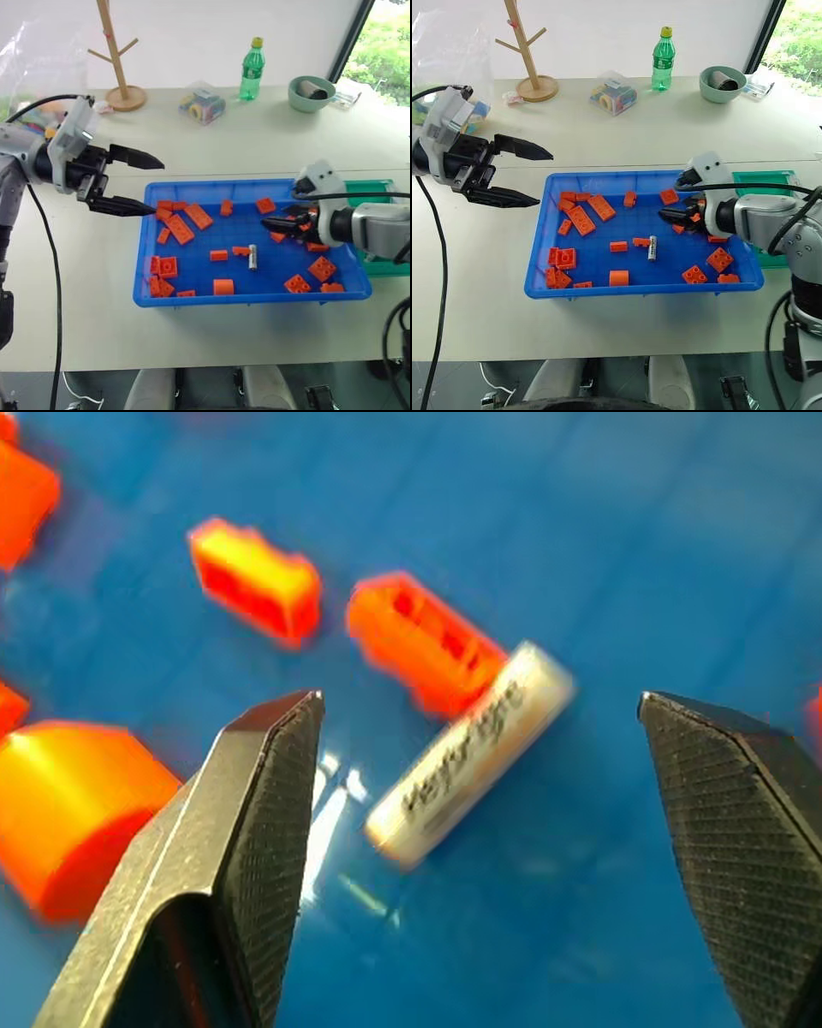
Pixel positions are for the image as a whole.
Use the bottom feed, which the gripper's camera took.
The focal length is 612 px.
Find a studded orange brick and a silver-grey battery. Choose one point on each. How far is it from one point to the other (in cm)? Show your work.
Studded orange brick: at (423, 642), depth ≈ 13.8 cm
Silver-grey battery: at (469, 750), depth ≈ 13.3 cm
Gap across the image ≈ 2.6 cm
Depth gap = 13.8 − 13.3 = 0.5 cm
Total distance = √(gap across the image² + depth gap²) = √(2.6² + 0.5²) = 2.6 cm
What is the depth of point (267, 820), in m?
0.070
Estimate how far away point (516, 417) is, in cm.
16.2
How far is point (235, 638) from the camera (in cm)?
17.3
